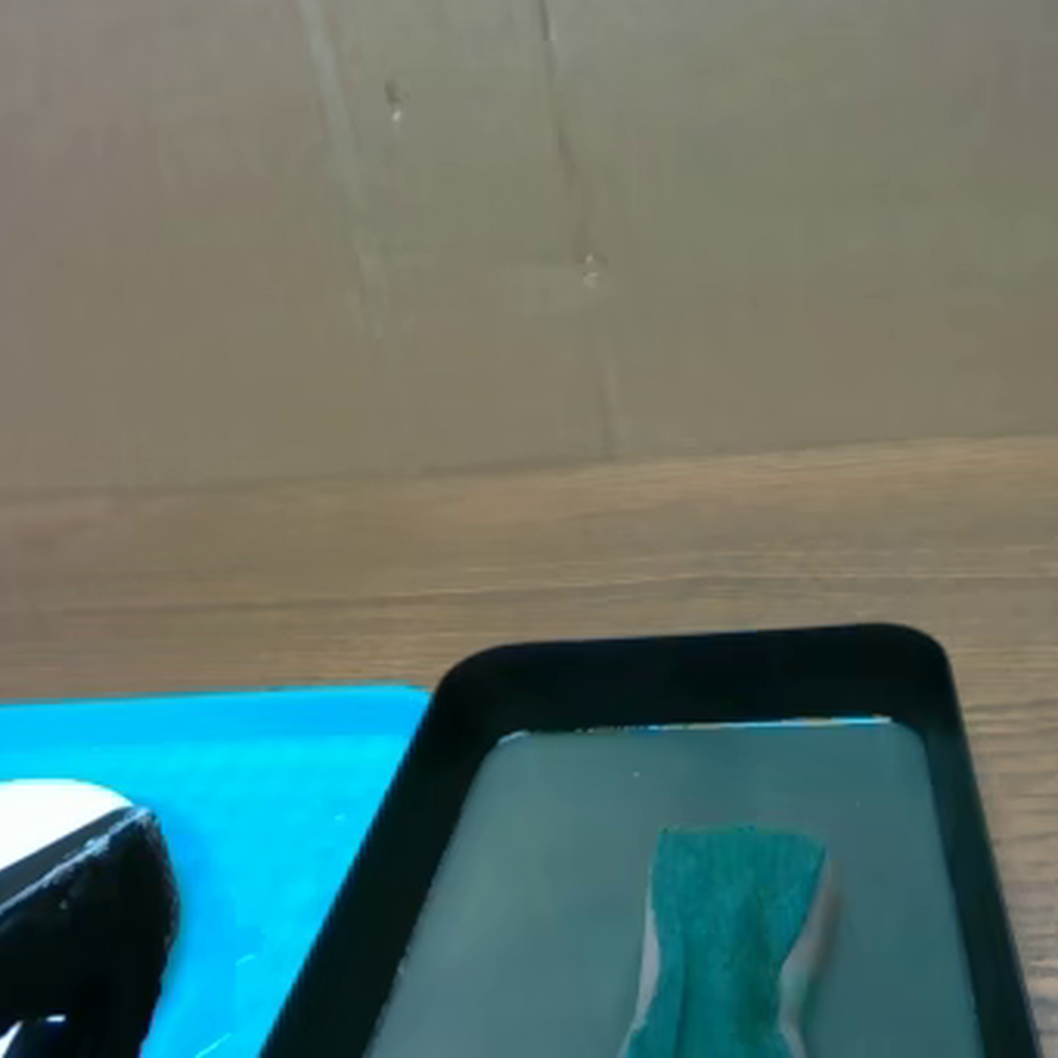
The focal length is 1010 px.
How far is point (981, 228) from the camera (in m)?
0.565
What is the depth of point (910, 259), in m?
0.579
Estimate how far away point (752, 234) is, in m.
0.587
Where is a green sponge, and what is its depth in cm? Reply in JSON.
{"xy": [736, 916], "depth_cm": 27.8}
